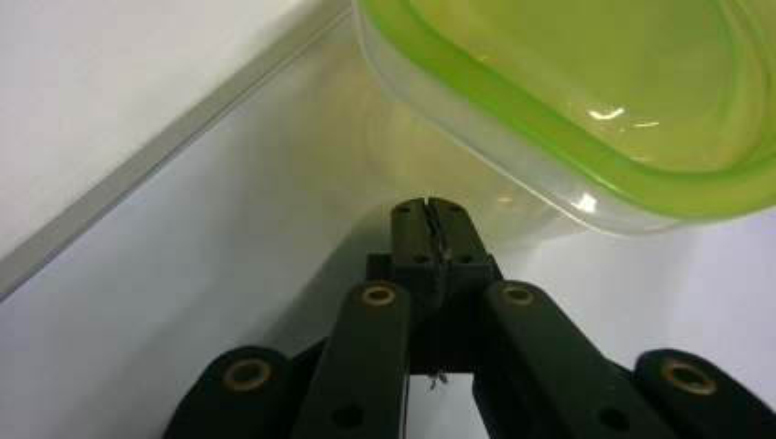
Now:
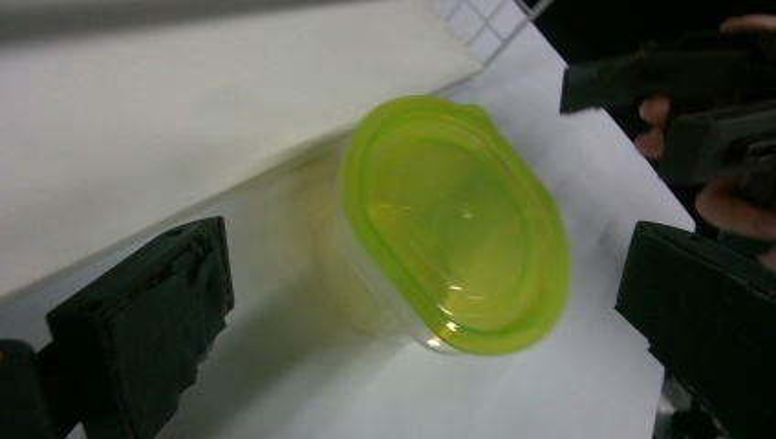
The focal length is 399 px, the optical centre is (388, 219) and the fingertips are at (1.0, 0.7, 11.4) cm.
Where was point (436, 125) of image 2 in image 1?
out of view
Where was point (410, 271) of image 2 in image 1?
[517, 85]
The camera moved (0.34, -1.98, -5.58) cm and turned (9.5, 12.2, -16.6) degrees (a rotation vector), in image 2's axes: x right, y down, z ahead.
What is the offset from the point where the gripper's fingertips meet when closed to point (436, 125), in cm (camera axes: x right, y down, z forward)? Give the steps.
Match in image 1: out of view, so can't triangulate
Estimated depth ≈ 16.5 cm
Right of the camera = (x - centre x) * depth / focal length = (436 - 388) * 16.5 / 399 = 2.0 cm
Down from the camera = (y - centre y) * depth / focal length = (125 - 219) * 16.5 / 399 = -3.9 cm
Offset = (right, down, depth) - fingertips = (2.0, -3.9, 16.5) - (1.0, 0.7, 11.4) = (1.0, -4.6, 5.1) cm
Would the fingertips close on that exact spot? no
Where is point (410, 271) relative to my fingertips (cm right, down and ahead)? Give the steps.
Match in image 1: (517, 85)
Lens distortion: small
Corrected for the turn = (517, 85) rotated by (-9.5, -12.2, 16.6) degrees = (447, 186)
Parallax in y = 186 - 271 = -85 px
Pixels from centre = 186 - 219 = -33 px
Depth = (focal length * move down - pixels from centre * move ahead) / parallax = (399 * (-1.98) - (-33) * (-5.58)) / (-85) = (-790.02 - 184.14) / (-85) = -974.16 / (-85) = 11.5 cm
Right of the camera = (x - centre x) * depth / focal length = (410 - 388) * 11.5 / 399 = 0.6 cm
Down from the camera = (y - centre y) * depth / focal length = (271 - 219) * 11.5 / 399 = 1.5 cm
Offset = (right, down, depth) - fingertips = (0.6, 1.5, 11.5) - (1.0, 0.7, 11.4) = (-0.4, 0.8, 0.1) cm
Would the fingertips close on that exact spot? yes
